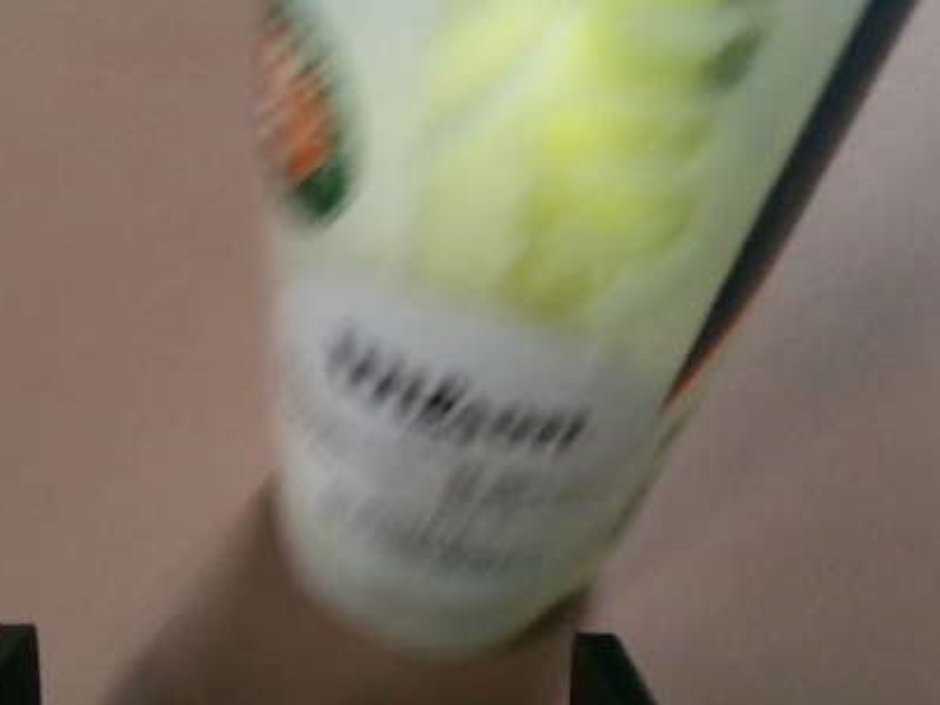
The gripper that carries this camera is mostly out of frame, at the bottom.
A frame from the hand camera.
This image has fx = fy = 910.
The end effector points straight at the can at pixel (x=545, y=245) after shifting 1.2 inches right and 3.1 inches up.
